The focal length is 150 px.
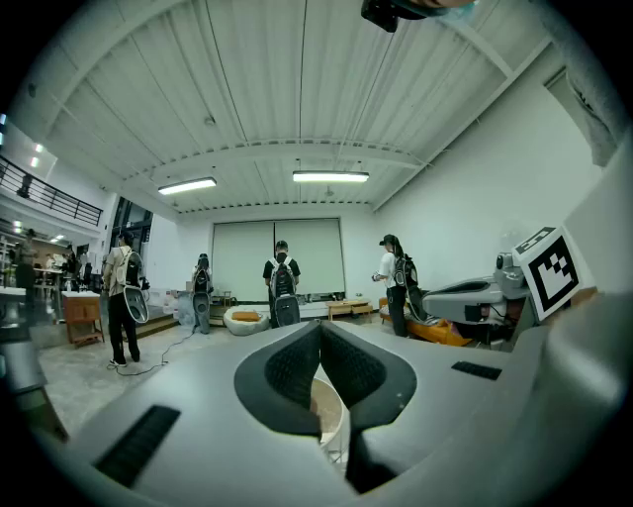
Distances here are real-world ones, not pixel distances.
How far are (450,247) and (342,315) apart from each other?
2.941 meters

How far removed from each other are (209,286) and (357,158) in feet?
12.277

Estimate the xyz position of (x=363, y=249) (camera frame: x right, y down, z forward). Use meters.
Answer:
(1.356, -0.063, 4.085)

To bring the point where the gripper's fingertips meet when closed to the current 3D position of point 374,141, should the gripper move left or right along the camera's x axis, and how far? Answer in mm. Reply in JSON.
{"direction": "right", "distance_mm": 906}

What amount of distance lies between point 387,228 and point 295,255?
2640 millimetres

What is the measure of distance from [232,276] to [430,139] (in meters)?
5.318

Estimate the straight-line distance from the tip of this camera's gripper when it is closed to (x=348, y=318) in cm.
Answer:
385.5

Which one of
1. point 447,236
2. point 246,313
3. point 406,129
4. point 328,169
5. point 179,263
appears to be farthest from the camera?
point 179,263

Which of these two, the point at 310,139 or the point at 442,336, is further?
the point at 310,139

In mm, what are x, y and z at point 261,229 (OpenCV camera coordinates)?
(-1562, -639, 4137)

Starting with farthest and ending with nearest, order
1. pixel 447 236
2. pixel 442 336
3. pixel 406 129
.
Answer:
1. pixel 447 236
2. pixel 406 129
3. pixel 442 336

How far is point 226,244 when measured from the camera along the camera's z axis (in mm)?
3970

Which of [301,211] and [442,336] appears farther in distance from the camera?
[301,211]

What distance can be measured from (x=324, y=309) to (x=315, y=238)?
196.5 cm

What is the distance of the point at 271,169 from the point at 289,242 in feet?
6.734

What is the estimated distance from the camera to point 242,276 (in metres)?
3.868

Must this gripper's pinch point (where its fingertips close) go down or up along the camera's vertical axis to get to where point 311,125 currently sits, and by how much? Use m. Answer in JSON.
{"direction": "up", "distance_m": 1.742}

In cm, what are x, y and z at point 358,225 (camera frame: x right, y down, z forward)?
(124.4, -75.3, 416.9)

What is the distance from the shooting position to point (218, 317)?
313.8 centimetres

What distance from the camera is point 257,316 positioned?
3.008m

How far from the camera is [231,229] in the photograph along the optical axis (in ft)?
13.306

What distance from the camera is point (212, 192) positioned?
2.945 m

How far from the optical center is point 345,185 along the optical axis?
3.224 meters

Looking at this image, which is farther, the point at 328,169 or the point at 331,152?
the point at 328,169

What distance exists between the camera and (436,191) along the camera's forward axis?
80.06 inches

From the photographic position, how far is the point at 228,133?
5.105 ft

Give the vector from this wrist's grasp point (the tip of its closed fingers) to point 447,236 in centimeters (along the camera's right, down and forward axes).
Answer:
(213.7, -29.9, 183.3)
